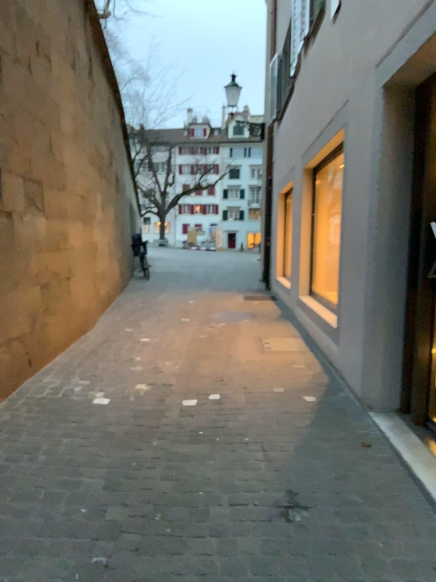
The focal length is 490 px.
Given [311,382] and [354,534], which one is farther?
[311,382]

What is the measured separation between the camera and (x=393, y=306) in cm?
313

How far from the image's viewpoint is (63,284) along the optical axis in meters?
4.79

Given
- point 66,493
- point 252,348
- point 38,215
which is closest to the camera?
point 66,493

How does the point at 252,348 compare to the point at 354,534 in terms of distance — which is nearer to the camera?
the point at 354,534

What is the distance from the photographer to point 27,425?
299cm

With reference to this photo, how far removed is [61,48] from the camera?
494 centimetres

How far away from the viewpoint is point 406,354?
9.96 feet

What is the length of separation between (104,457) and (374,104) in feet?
8.74

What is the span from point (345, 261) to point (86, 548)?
92.7 inches

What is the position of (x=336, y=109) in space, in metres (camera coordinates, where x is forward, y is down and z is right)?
(3.97, -1.44, 0.97)

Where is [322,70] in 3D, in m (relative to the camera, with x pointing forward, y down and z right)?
(4.65, -2.05, 1.01)

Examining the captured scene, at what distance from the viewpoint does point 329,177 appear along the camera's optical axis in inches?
162

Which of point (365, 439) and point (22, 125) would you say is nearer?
point (365, 439)

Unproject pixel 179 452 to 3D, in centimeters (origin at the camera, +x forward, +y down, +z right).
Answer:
(270, 93, -21)

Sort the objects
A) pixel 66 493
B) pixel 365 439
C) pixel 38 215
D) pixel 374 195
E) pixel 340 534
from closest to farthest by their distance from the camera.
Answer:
pixel 340 534
pixel 66 493
pixel 365 439
pixel 374 195
pixel 38 215

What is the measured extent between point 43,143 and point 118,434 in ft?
8.99

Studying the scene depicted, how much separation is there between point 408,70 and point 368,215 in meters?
0.89

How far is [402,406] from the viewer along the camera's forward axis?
3.07 m

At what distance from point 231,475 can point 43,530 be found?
904mm

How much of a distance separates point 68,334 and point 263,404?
2.39m

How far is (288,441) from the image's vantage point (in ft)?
9.23

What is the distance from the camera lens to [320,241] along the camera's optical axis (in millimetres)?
4328
